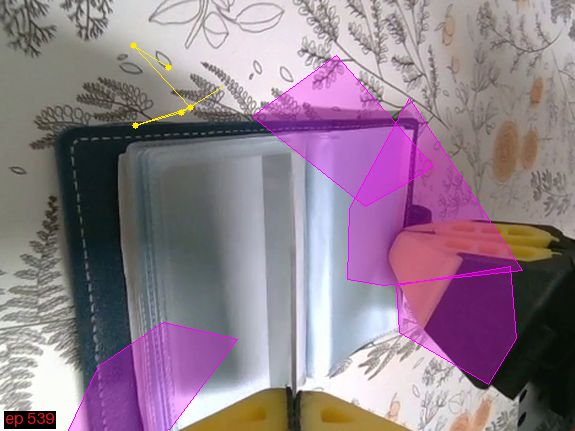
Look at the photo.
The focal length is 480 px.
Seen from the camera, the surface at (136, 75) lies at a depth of 13.1 cm.
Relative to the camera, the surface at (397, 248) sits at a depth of 21.2 cm.
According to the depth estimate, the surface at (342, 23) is 18.4 cm from the camera.
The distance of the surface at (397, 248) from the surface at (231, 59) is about 11.0 cm.
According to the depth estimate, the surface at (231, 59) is 15.2 cm from the camera.
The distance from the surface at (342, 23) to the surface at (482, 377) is 14.8 cm.
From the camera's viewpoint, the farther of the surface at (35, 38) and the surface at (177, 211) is the surface at (177, 211).
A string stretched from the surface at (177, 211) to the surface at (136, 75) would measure 3.8 cm.
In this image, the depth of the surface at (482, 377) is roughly 18.7 cm.
